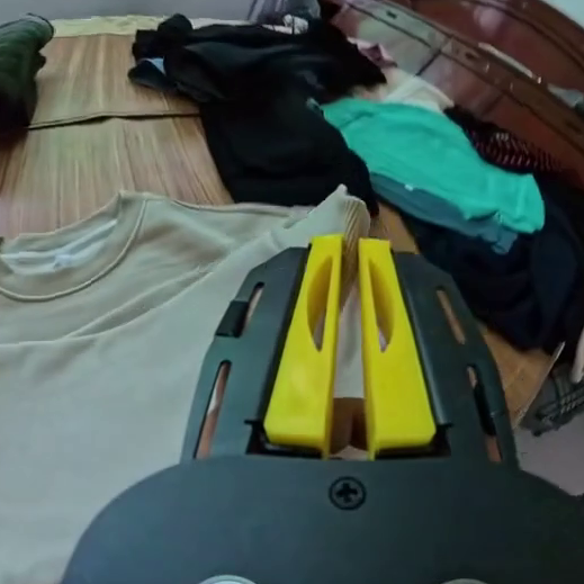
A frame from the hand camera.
The camera's distance to point (528,334) comes out to 1.011 m.
Point (509,286) appears at a camera distance of 1.030 m.
Seen from the camera, point (486,310) lies at a depth of 1.042 m.
Relative to the camera, point (418,212) sits at a depth of 1.262 m.
Measured from the camera, point (387,196) sits behind point (492,311) by 0.275 m.
Going straight from point (509,286) to point (387,196) covers 0.651 m.
Point (486,310) and point (418,212) sit about 0.512 m from each other.
